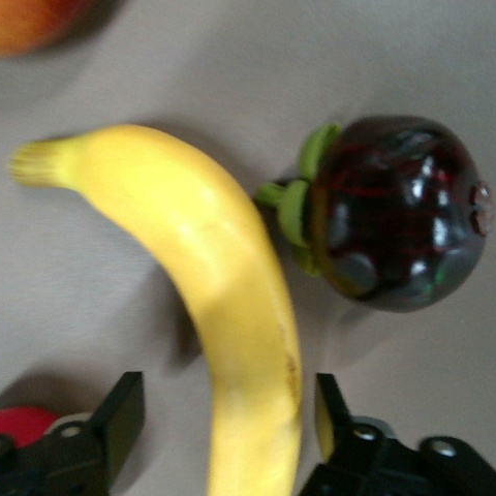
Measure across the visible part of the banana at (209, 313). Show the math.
True span ≈ 14.1 cm
Edges: (97, 131), (298, 458)
Span in pixels = √((298 - 97)² + (458 - 131)²) = 384 px
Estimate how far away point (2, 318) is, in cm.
17.7
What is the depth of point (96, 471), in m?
0.09
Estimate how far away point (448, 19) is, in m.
0.14
